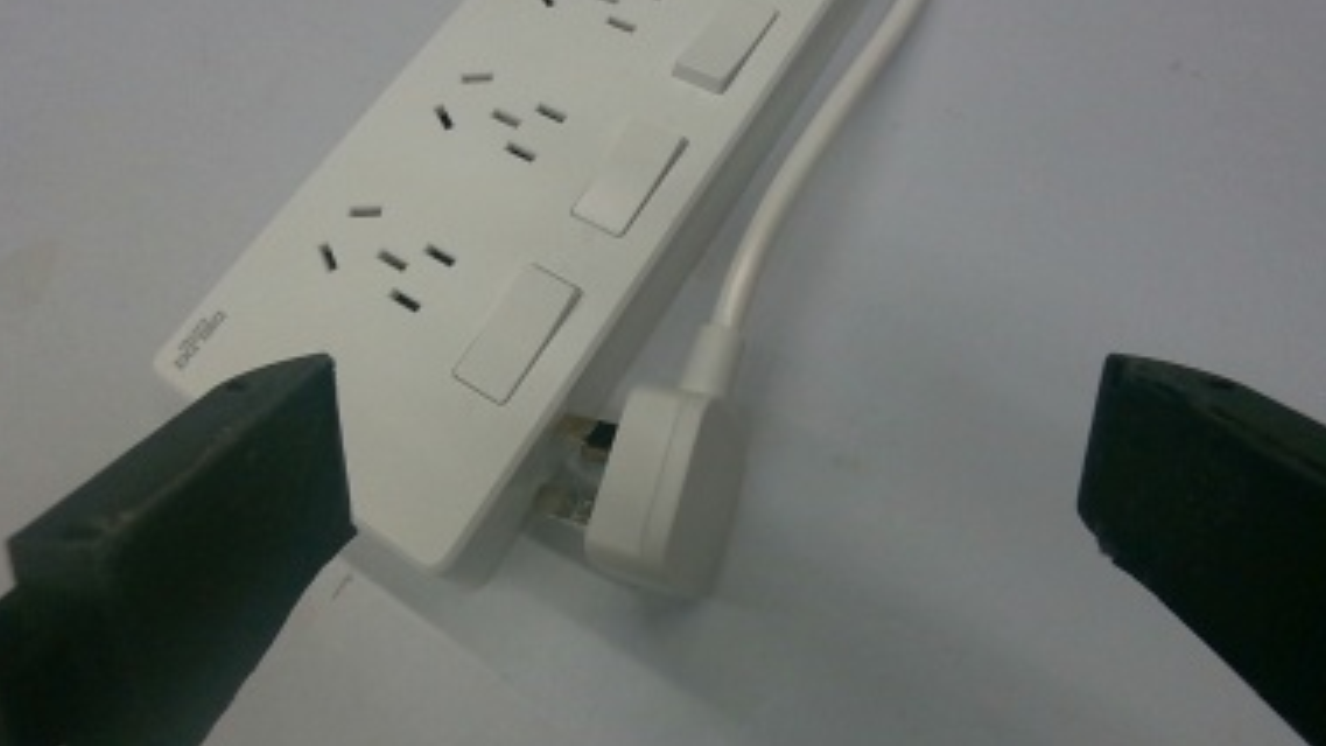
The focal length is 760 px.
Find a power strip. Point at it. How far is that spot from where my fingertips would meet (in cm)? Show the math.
Where the fingertips would meet: at (699, 376), depth ≈ 11.2 cm
Power strip: at (477, 253), depth ≈ 16.9 cm
Ahead = object depth - fingertip depth = 16.9 - 11.2 = 5.7 cm
Right of the fingertips ≈ -4.5 cm
Down from the fingertips ≈ -2.4 cm
Straight-line distance = sqrt(ahead^2 + right^2 + down^2) = sqrt(5.7^2 + (-4.5)^2 + (-2.4)^2) = 7.6 cm
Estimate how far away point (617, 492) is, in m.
0.136
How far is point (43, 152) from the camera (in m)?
0.229
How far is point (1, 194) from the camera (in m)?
0.224
